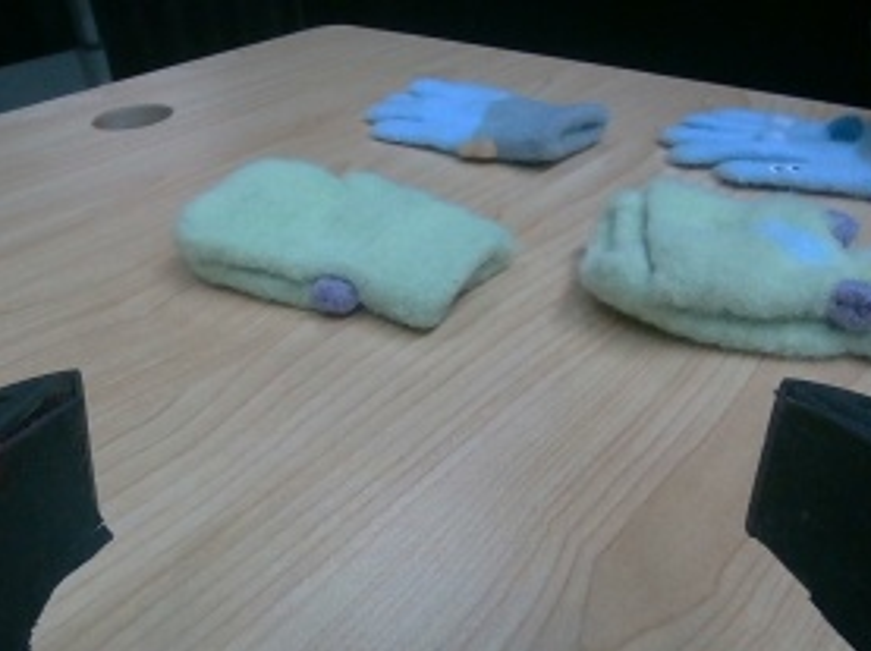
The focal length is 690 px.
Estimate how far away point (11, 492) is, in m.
0.07
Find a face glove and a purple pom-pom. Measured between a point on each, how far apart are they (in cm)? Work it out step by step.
Face glove: pixel (727, 268), depth ≈ 19.9 cm
Purple pom-pom: pixel (859, 306), depth ≈ 19.1 cm
Offset in the image plane ≈ 3.5 cm
Depth offset = 19.9 − 19.1 = 0.8 cm
Total distance = √(offset in the image plane² + depth offset²) = √(3.5² + 0.8²) = 3.6 cm
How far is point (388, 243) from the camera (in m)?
0.23
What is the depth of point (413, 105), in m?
0.38
